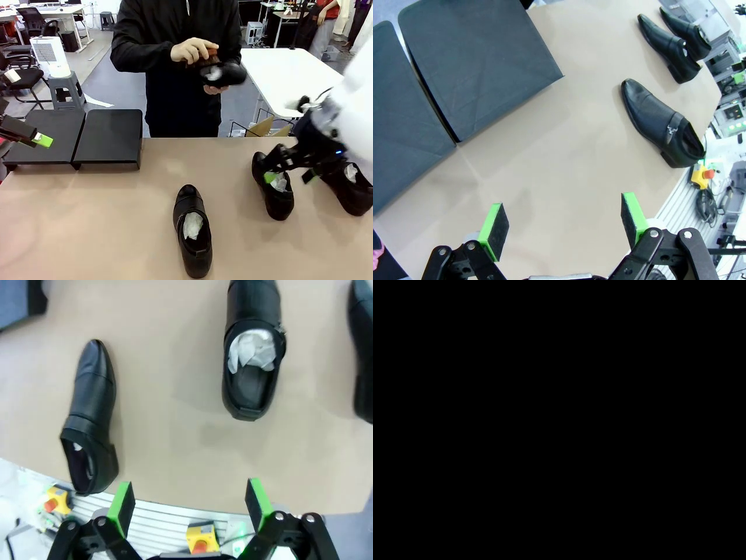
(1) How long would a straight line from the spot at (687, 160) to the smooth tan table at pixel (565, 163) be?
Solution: 30.1 cm
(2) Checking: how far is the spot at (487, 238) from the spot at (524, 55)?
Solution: 30.9 cm
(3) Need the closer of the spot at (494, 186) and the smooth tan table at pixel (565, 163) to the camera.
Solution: the spot at (494, 186)
